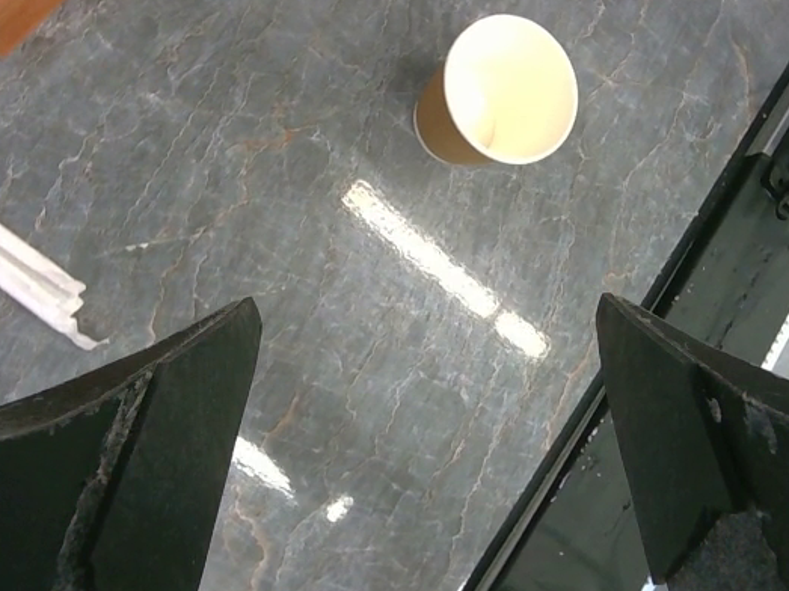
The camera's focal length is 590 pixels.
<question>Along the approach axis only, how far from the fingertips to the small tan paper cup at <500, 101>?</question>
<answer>27 cm</answer>
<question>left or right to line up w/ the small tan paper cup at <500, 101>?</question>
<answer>right</answer>
